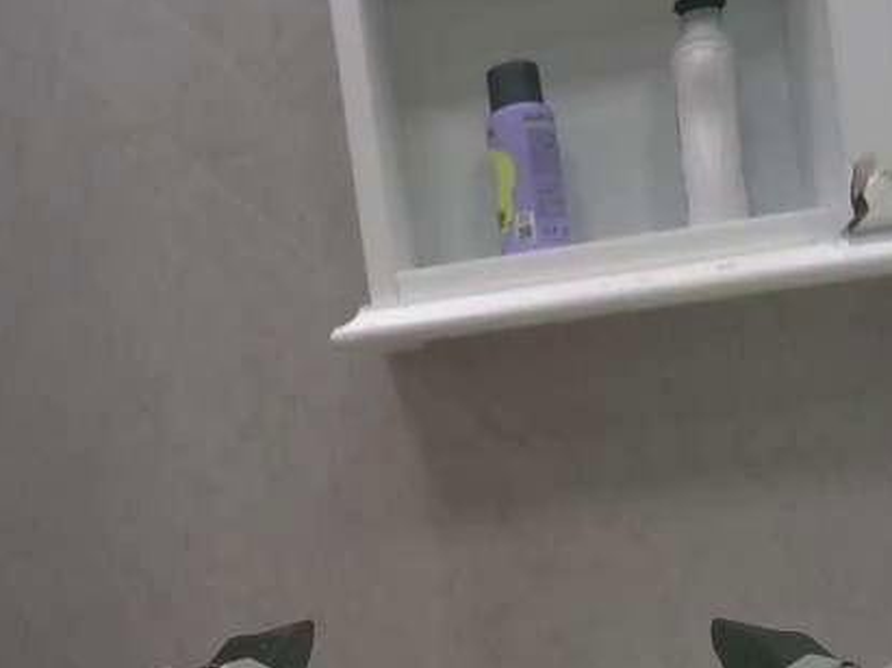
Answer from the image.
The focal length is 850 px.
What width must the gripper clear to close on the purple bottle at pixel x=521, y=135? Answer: Approx. 1.6 in.
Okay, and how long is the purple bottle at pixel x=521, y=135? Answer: Approx. 4.7 in.
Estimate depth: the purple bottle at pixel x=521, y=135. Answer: Approx. 20.4 in.
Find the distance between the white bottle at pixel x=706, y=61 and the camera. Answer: Approx. 21.1 in.
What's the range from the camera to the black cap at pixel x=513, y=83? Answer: Approx. 20.5 in.
